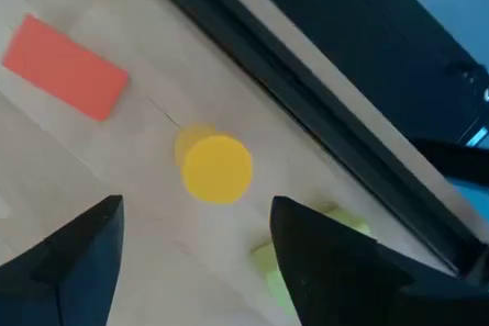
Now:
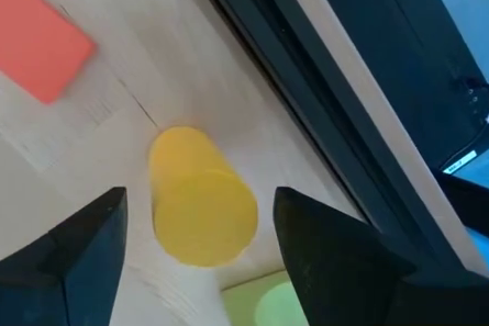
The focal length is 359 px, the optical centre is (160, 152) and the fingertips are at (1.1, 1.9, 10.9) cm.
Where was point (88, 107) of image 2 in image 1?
[128, 121]
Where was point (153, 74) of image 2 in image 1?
[172, 91]
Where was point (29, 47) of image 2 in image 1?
[86, 84]
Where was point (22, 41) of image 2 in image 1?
[81, 80]
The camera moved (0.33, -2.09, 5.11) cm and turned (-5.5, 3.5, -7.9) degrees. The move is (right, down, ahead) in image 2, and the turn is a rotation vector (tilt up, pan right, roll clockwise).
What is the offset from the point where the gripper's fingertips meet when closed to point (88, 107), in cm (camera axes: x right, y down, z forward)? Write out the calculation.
Same point in image 1: (128, 121)
Lens distortion: small
Without the rotation = (128, 121) rotated by (5.5, -3.5, 7.9) degrees = (112, 80)
Parallax in y = 80 - 107 = -27 px
Pixels from centre = 80 - 152 = -72 px
Depth = (focal length * move down - pixels from centre * move ahead) / parallax = (359 * (-2.09) - (-72) * 5.11) / (-27) = (-750.31 - (-367.92)) / (-27) = -382.39 / (-27) = 14.2 cm
Right of the camera = (x - centre x) * depth / focal length = (88 - 160) * 14.2 / 359 = -2.8 cm
Down from the camera = (y - centre y) * depth / focal length = (107 - 152) * 14.2 / 359 = -1.8 cm
From the fingertips = (right, down, depth) - fingertips = (-2.8, -1.8, 14.2) - (1.1, 1.9, 10.9) = (-3.9, -3.7, 3.3) cm
Is that point where the fingertips would close? no
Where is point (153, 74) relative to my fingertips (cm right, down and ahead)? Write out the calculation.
Same point in image 1: (172, 91)
Lens distortion: small
Without the rotation = (172, 91) rotated by (5.5, -3.5, 7.9) degrees = (161, 56)
Parallax in y = 56 - 74 = -18 px
Pixels from centre = 56 - 152 = -96 px
Depth = (focal length * move down - pixels from centre * move ahead) / parallax = (359 * (-2.09) - (-96) * 5.11) / (-18) = (-750.31 - (-490.56)) / (-18) = -259.75 / (-18) = 14.4 cm
Right of the camera = (x - centre x) * depth / focal length = (153 - 160) * 14.4 / 359 = -0.3 cm
Down from the camera = (y - centre y) * depth / focal length = (74 - 152) * 14.4 / 359 = -3.1 cm
From the fingertips = (right, down, depth) - fingertips = (-0.3, -3.1, 14.4) - (1.1, 1.9, 10.9) = (-1.4, -5.0, 3.5) cm
Is that point where the fingertips would close? no
